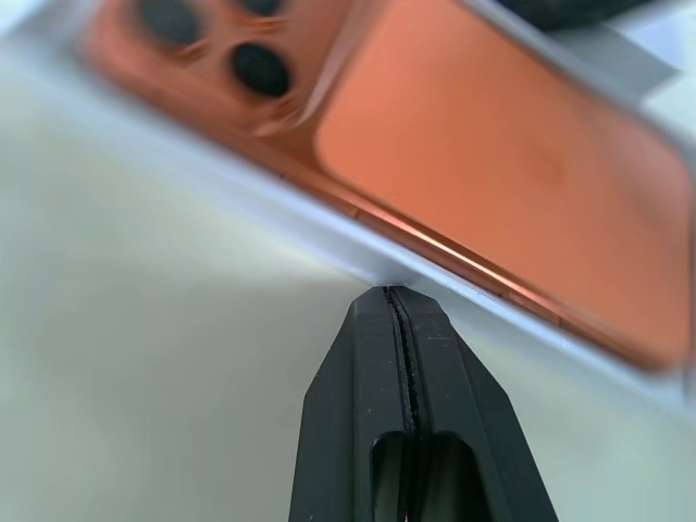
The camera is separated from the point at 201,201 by 0.093 m.
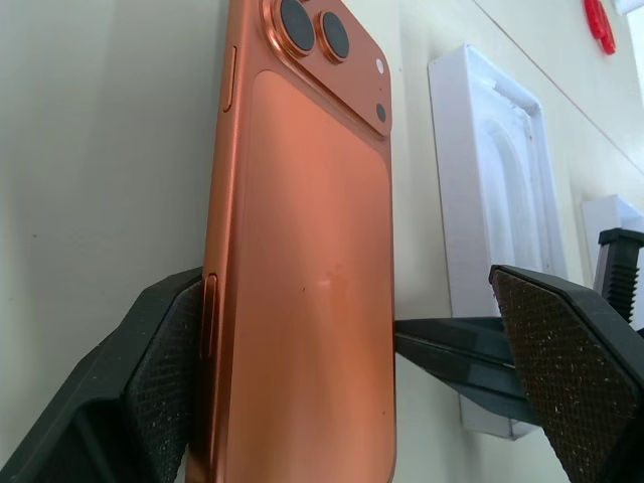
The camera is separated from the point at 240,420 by 0.078 m.
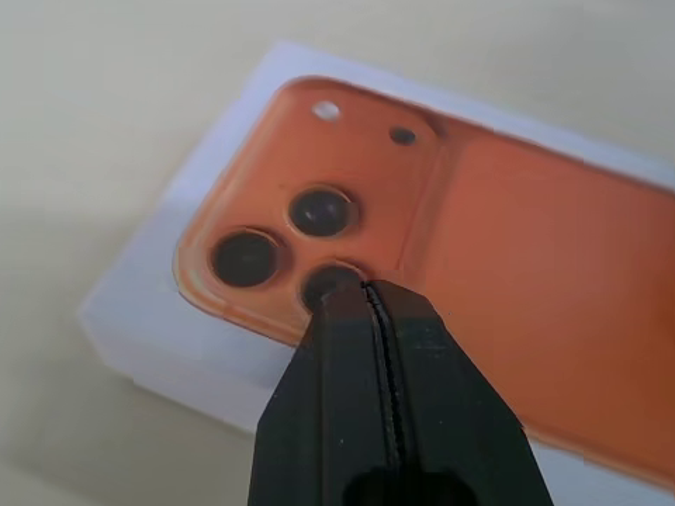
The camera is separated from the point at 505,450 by 0.062 m.
